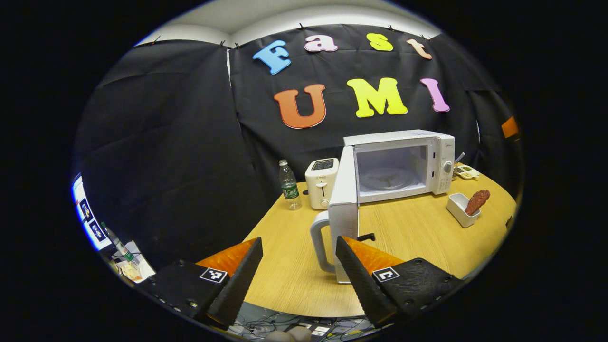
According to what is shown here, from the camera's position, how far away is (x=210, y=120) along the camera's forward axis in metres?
0.66

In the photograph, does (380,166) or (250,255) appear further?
(380,166)

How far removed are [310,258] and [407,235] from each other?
0.26 meters

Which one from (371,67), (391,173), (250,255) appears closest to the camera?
(250,255)

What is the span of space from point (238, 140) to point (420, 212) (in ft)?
3.06

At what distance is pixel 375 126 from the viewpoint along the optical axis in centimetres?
77.7

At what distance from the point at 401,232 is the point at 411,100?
886mm

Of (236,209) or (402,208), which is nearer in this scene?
(402,208)

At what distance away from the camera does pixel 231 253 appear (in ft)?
0.32

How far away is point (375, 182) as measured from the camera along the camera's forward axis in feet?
1.79

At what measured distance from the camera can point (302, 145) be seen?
33.80 inches

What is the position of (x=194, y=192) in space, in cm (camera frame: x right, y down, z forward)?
(-53.5, 10.9, 61.1)

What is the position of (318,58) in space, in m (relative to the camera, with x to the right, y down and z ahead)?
(0.099, -0.816, 0.686)

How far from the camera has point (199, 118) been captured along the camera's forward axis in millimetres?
609

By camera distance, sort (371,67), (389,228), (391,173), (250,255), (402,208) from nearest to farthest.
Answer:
(250,255) < (389,228) < (402,208) < (391,173) < (371,67)

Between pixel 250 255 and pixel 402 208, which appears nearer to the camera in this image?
pixel 250 255

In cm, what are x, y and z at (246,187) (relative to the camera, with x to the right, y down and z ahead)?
(-32.7, 9.7, 84.8)

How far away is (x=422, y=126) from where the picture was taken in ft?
2.27

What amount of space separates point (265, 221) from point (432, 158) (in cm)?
64.7

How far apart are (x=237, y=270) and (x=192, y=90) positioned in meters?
0.92

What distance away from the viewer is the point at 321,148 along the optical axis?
0.85m

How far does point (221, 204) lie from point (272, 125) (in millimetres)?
587

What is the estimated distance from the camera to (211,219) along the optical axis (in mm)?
671
